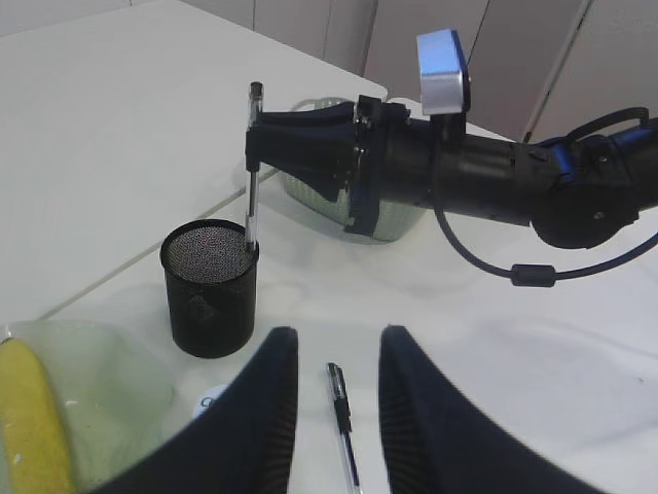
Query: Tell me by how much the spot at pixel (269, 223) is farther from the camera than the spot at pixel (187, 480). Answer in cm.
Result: approx. 56.9 centimetres
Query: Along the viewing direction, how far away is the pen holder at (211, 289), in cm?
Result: approx. 41.4 centimetres
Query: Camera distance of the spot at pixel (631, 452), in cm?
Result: approx. 46.2 centimetres
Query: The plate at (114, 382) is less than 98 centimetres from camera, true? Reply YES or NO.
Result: YES
